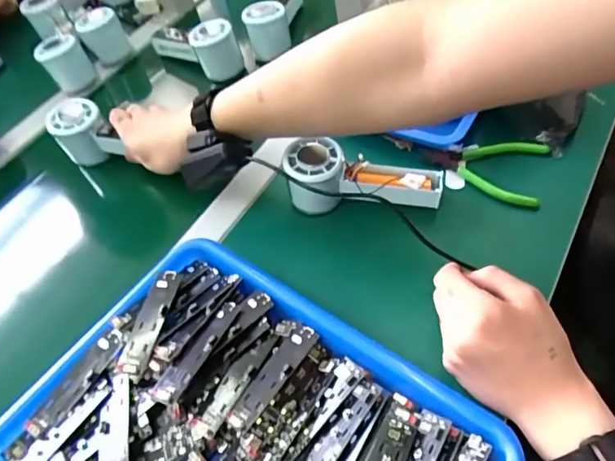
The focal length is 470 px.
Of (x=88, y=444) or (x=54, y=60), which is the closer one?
(x=88, y=444)

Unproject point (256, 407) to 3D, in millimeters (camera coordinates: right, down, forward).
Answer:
(-37, 132, 351)

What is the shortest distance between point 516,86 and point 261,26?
43.0cm

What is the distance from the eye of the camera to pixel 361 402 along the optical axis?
34.2 centimetres

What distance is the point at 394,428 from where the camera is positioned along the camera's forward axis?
1.063ft

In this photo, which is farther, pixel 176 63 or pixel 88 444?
pixel 176 63

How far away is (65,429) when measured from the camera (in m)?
0.367

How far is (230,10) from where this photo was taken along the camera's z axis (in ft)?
2.970

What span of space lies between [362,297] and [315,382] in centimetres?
9.5

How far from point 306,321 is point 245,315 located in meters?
0.051

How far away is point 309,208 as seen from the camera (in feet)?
1.503

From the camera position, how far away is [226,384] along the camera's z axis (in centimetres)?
36.8

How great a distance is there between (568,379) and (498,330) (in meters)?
0.059

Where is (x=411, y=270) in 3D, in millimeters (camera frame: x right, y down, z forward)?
(97, 38, 430)

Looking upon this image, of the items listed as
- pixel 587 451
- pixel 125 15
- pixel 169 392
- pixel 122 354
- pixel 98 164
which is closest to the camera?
pixel 587 451

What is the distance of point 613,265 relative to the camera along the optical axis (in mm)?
498

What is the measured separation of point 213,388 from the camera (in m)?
0.374

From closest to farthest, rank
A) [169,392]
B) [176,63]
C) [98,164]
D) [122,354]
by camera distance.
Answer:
[169,392] → [122,354] → [98,164] → [176,63]

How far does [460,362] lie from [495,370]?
2.3cm

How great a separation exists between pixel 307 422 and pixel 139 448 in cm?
12.7

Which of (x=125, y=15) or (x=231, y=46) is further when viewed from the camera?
(x=125, y=15)

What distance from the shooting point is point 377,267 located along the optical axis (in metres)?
0.439

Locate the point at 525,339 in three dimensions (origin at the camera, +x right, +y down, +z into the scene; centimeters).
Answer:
(14.3, 7.1, 30.0)
